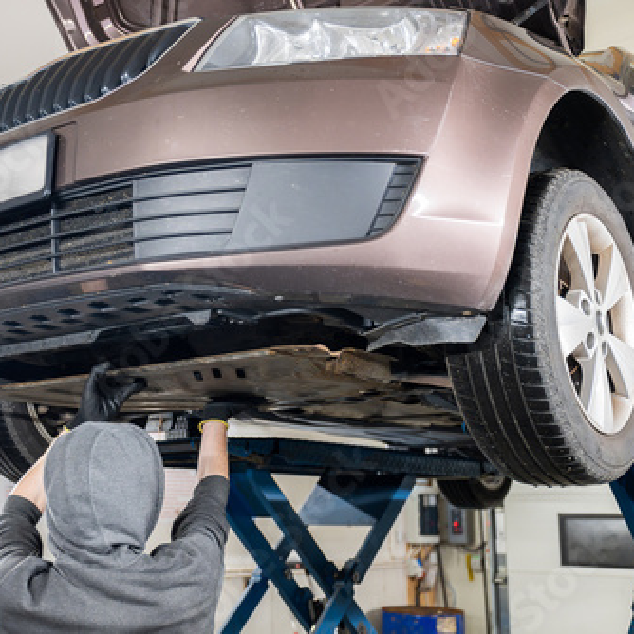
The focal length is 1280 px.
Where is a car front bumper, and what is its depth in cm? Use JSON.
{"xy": [249, 228], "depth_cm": 241.3}
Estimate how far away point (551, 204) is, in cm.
259.2
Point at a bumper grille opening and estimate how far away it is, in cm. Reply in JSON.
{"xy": [120, 230], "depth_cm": 251.1}
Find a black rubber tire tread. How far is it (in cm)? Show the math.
Location: (532, 367)
Opposite edges: (540, 481), (555, 169)
Size in pixels = √((555 − 540)² + (481 − 169)²) = 312 px
True size ≈ 62.8 cm
Depth = focal length × true size / size in pixels = 1280 × 62.8 / 312 = 257.6 cm
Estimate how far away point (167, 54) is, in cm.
260.7
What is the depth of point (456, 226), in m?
2.40
